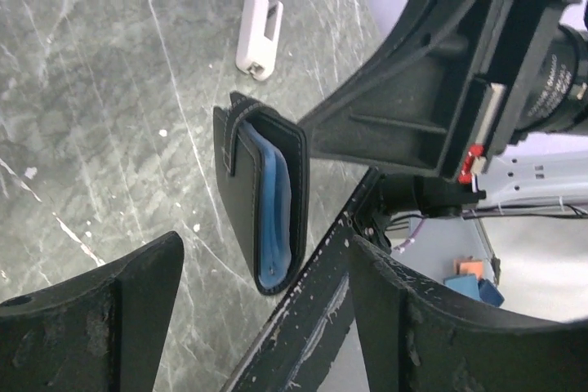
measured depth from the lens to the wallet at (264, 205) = 14.3 cm
